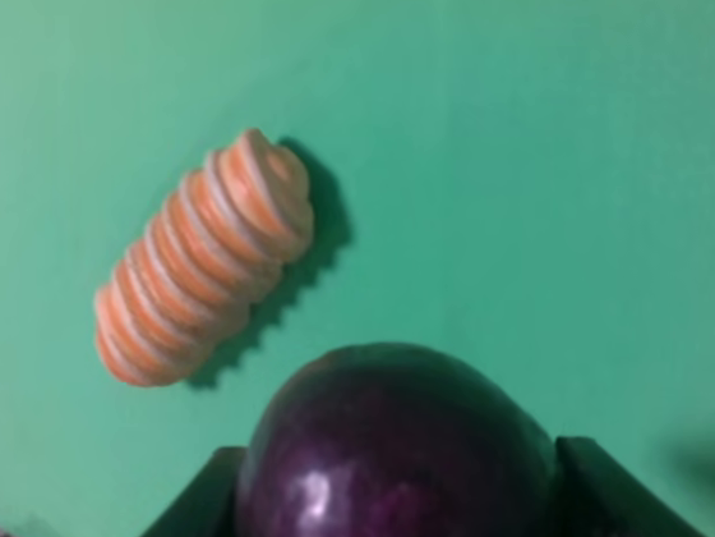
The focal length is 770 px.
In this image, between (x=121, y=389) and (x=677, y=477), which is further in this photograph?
(x=121, y=389)

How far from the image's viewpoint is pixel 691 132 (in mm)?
268

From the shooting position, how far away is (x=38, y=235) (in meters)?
0.445

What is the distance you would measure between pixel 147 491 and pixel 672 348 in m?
0.286

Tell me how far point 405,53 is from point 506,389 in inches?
5.64

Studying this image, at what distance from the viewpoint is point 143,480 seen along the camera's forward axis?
42.2 cm

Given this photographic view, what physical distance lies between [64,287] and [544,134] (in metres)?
0.283

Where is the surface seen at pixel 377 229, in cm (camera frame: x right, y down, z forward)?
(0.9, -1.7, 33.1)

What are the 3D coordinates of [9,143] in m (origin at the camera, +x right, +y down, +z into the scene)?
(-0.199, -0.071, 0.450)

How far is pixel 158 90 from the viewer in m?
0.384

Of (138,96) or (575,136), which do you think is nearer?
(575,136)

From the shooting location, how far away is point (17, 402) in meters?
0.474

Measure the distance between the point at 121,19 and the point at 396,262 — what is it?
0.631 feet

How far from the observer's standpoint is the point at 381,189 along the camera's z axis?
329 millimetres

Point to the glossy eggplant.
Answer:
(392, 486)

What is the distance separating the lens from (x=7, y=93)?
44.6 cm

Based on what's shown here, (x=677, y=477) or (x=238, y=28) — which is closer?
(x=677, y=477)

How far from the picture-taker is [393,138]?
1.063 ft
